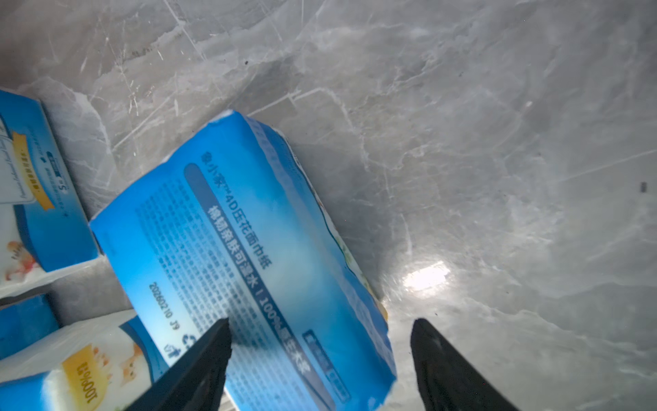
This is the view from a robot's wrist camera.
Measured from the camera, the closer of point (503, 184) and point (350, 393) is point (350, 393).
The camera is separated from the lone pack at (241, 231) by nine centimetres.
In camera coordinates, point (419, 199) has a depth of fifteen centimetres.
